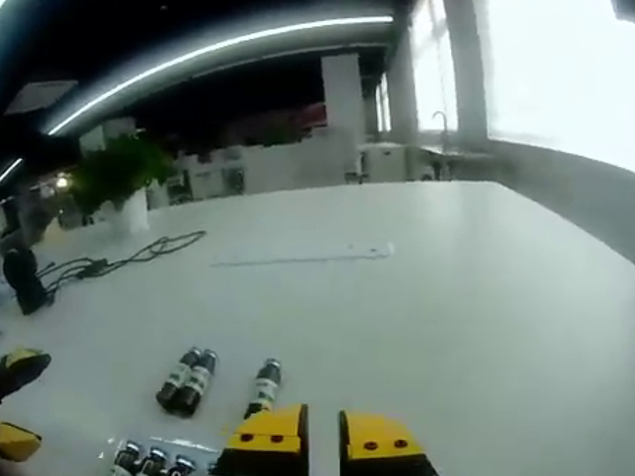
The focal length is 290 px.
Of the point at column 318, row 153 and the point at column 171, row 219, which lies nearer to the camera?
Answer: The point at column 171, row 219 is closest.
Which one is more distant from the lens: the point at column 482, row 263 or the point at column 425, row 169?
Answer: The more distant is the point at column 425, row 169.
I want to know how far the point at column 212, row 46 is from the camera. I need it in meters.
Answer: Approximately 3.4m.
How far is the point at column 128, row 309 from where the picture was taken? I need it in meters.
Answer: 0.4m or so.
